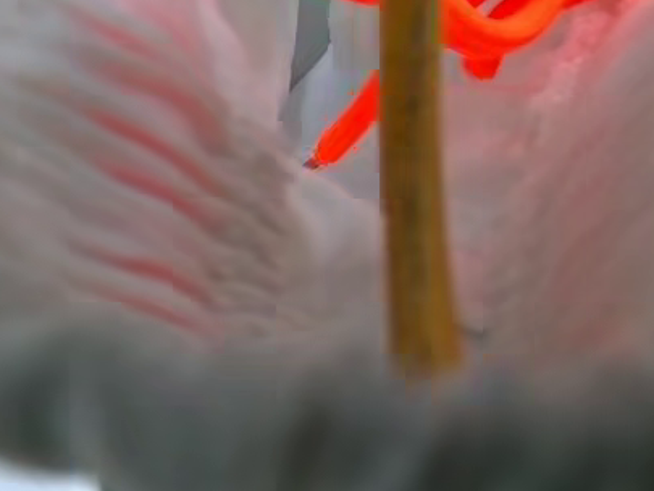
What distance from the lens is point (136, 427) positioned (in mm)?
64

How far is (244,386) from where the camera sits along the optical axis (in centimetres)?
6.8

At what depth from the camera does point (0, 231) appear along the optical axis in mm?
80

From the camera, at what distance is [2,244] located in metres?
0.079

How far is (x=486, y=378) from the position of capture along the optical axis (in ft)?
0.234

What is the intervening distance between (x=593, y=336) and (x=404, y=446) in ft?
0.143

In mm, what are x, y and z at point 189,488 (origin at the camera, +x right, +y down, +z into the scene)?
(-14, 24, 61)

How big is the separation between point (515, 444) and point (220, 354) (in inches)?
1.30

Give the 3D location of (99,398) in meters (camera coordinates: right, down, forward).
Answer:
(-0.024, 0.016, 0.065)

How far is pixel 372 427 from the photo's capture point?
0.066m

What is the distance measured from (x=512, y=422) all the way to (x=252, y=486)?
28 mm

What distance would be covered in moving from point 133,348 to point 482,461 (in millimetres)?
39

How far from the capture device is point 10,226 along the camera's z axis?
8.2 cm

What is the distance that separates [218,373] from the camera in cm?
6.9

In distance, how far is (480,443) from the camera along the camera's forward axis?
0.066 meters

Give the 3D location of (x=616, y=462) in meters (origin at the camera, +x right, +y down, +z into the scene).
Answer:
(0.029, 0.022, 0.067)
